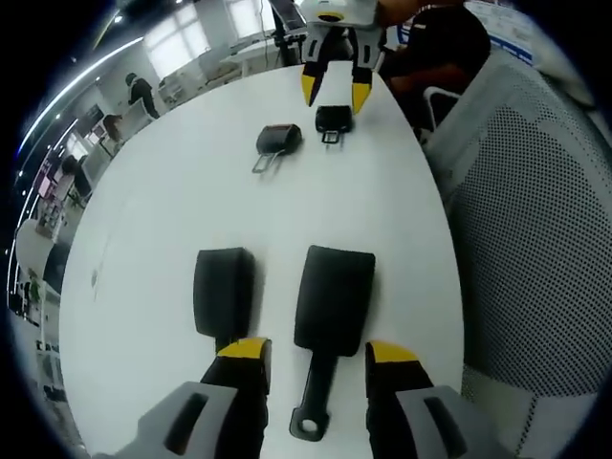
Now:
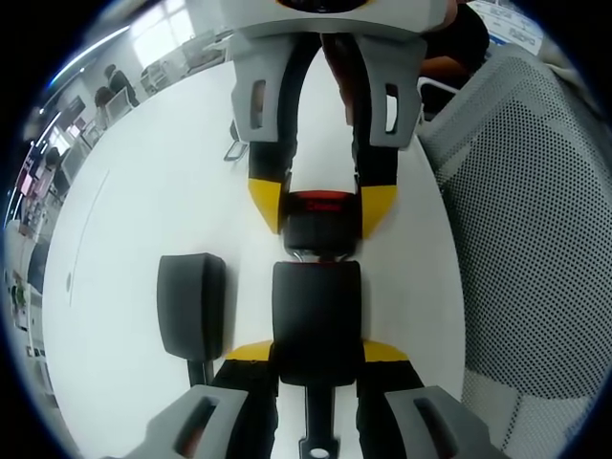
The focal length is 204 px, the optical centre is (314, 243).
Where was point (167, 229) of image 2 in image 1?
[202, 231]
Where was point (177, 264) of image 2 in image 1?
[213, 257]
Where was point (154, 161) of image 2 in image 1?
[185, 171]
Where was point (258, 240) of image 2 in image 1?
[284, 239]
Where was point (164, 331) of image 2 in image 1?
[198, 314]
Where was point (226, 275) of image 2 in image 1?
[255, 268]
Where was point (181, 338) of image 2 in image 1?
[212, 319]
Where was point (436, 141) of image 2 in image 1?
[439, 150]
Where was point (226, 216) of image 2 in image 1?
[255, 220]
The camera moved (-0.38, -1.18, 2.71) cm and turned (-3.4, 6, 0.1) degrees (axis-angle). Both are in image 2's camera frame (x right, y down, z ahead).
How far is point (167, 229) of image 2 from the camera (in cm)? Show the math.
Same point in image 1: (202, 231)
Lens distortion: too large to triangulate
Estimated depth ~ 15.8 cm
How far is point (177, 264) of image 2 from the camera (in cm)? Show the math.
Same point in image 1: (213, 257)
Lens distortion: too large to triangulate
Estimated depth ~ 11.8 cm
